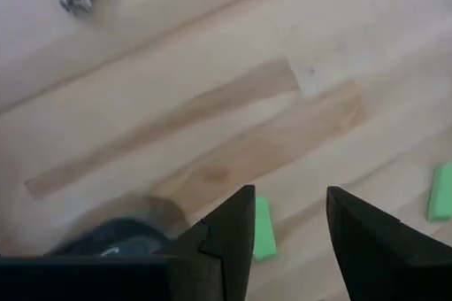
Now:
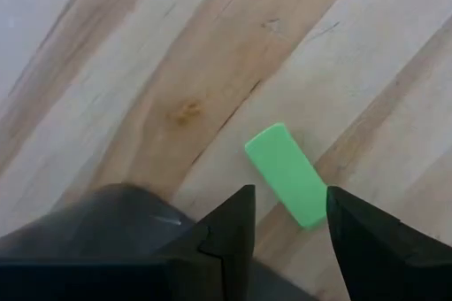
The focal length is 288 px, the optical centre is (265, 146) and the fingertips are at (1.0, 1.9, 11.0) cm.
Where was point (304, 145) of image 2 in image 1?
[272, 213]
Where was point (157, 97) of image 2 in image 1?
[205, 164]
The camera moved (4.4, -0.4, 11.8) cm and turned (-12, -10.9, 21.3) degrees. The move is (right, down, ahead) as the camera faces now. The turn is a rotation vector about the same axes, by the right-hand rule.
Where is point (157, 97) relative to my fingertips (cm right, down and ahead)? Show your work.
Same point in image 1: (205, 164)
Lens distortion: small
Corrected for the turn = (205, 164) rotated by (12, 10.9, -21.3) degrees = (259, 115)
Parallax in x = 259 - 157 = 102 px
Pixels from centre = 259 - 265 = -6 px
Depth = (focal length * move right - pixels from centre * move ahead) / parallax = (288 * 4.4 - (-6) * 11.8) / 102 = (1267.2 - (-70.8)) / 102 = 1338 / 102 = 13.1 cm
Right of the camera = (x - centre x) * depth / focal length = (157 - 265) * 13.1 / 288 = -4.9 cm
Down from the camera = (y - centre y) * depth / focal length = (97 - 146) * 13.1 / 288 = -2.2 cm
From the fingertips = (right, down, depth) - fingertips = (-4.9, -2.2, 13.1) - (1.0, 1.9, 11.0) = (-5.9, -4.1, 2.1) cm
Would the fingertips close on that exact spot? no
